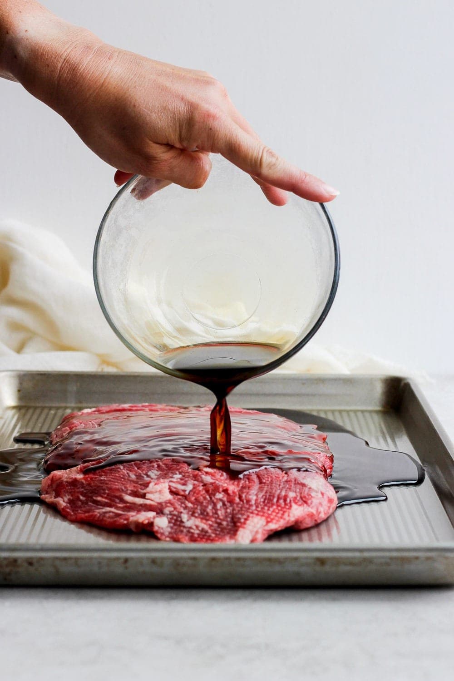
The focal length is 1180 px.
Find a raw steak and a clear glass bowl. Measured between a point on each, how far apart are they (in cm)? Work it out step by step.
Raw steak: at (182, 482), depth ≈ 77.2 cm
Clear glass bowl: at (214, 272), depth ≈ 80.6 cm
Offset in the image plane ≈ 14.0 cm
Depth offset = 80.6 − 77.2 = 3.4 cm
Total distance = √(offset in the image plane² + depth offset²) = √(14.0² + 3.4²) = 14.4 cm
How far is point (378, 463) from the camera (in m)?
0.86
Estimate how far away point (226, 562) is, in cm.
67.4
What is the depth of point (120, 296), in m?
0.80
